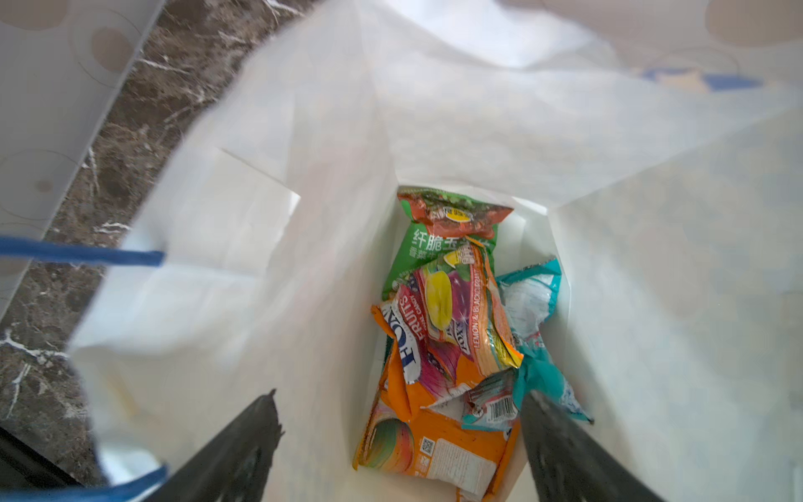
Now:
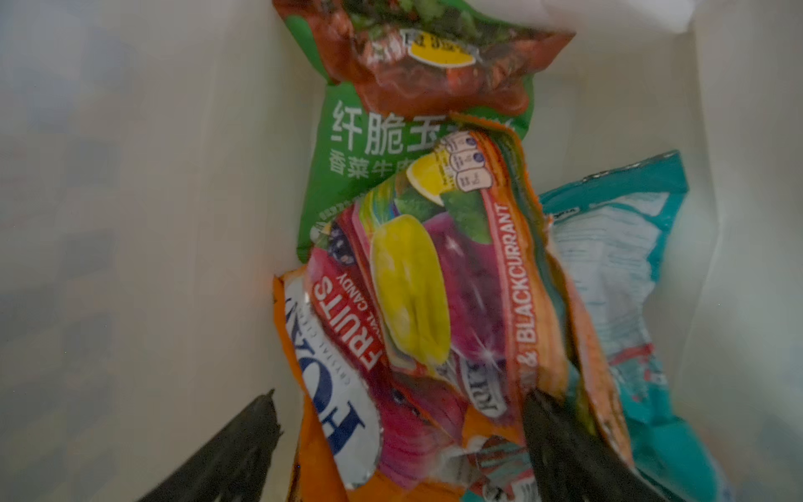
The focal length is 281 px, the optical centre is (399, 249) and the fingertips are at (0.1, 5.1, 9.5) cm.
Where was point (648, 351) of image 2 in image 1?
[537, 334]
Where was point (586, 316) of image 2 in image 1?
[501, 310]
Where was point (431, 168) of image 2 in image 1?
[452, 256]
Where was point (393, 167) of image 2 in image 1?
[436, 256]
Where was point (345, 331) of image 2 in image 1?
[410, 321]
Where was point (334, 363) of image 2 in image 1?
[407, 330]
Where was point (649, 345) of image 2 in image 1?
[539, 333]
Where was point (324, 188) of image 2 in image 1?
[404, 263]
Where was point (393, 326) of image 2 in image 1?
[431, 313]
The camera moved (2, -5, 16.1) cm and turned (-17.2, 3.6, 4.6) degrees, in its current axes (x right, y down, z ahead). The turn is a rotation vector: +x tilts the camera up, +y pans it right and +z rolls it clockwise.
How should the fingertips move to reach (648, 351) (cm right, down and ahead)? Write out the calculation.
Match in image 1: (537, 334)
Lens distortion: small
With the camera's turn undone = (537, 334) rotated by (17.2, -3.6, -4.6) degrees = (514, 236)
Parallax in x = 514 - 648 = -134 px
Pixels from centre = 514 - 399 = 115 px
Depth = (focal length × move right - pixels from centre × move ahead) / parallax = (281 × 2 - 115 × 16.1) / (-134) = (562 - 1851.5) / (-134) = -1289.5 / (-134) = 9.6 cm
Right of the camera ≈ 8.5 cm
Down from the camera ≈ 3.3 cm
Offset = (right, down, depth) - fingertips = (8.5, 3.3, 9.6) - (0.1, 5.1, 9.5) = (8.4, -1.8, 0.1) cm
Would the fingertips close on that exact spot? no
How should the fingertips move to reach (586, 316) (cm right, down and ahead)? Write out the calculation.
Match in image 1: (501, 310)
Lens distortion: small
With the camera's turn undone = (501, 310) rotated by (17.2, -3.6, -4.6) degrees = (481, 217)
Parallax in x = 481 - 586 = -105 px
Pixels from centre = 481 - 399 = 82 px
Depth = (focal length × move right - pixels from centre × move ahead) / parallax = (281 × 2 - 82 × 16.1) / (-105) = (562 - 1320.2) / (-105) = -758.2 / (-105) = 7.2 cm
Right of the camera = (x - centre x) × depth / focal length = (586 - 399) × 7.2 / 281 = 4.8 cm
Down from the camera = (y - centre y) × depth / focal length = (316 - 249) × 7.2 / 281 = 1.7 cm
Offset = (right, down, depth) - fingertips = (4.8, 1.7, 7.2) - (0.1, 5.1, 9.5) = (4.7, -3.4, -2.3) cm
Would the fingertips close on that exact spot? no
